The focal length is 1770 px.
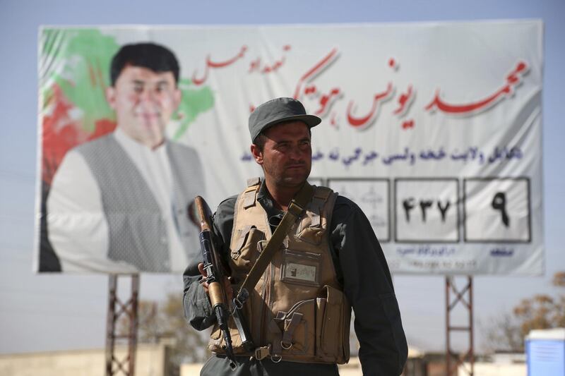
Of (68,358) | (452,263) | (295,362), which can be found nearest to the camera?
(295,362)

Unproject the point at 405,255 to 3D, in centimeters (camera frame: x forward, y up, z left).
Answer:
(2056, -78, -142)

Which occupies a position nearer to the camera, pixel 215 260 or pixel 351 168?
pixel 215 260

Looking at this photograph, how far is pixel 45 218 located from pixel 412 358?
19.1 meters

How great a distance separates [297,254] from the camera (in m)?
4.87

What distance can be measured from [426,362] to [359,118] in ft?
82.1

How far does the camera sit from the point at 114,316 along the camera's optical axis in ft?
72.1

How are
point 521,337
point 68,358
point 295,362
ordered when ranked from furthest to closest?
1. point 521,337
2. point 68,358
3. point 295,362

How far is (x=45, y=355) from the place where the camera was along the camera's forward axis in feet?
172

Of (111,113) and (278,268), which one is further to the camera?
(111,113)

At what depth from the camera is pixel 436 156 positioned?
68.7ft

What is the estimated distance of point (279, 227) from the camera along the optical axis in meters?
4.88

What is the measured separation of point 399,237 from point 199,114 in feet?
9.80

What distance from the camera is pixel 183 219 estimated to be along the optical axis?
69.8 ft

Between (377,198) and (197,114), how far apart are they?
2543 millimetres

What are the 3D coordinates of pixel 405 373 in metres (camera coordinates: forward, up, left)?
(27.37, -2.87, -1.89)

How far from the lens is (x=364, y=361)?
4.79m

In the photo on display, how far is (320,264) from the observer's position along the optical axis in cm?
487

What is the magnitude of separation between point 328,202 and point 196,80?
16.9 meters

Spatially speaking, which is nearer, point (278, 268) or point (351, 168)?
point (278, 268)

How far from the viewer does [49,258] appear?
70.0 ft

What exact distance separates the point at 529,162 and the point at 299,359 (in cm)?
1619

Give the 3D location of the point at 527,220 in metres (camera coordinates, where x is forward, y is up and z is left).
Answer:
(20.61, -0.38, -2.85)
